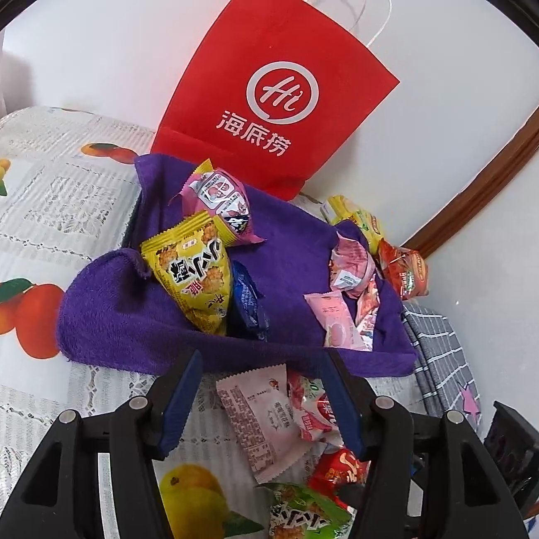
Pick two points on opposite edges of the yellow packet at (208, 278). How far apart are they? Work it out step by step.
Physical size ~ 6.7 cm
Edges: (175, 226), (227, 308)
Size in pixels = sqrt((227 - 175)**2 + (308 - 226)**2) = 97 px
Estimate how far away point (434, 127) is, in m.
0.361
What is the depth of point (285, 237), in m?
0.325
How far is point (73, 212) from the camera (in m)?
0.172
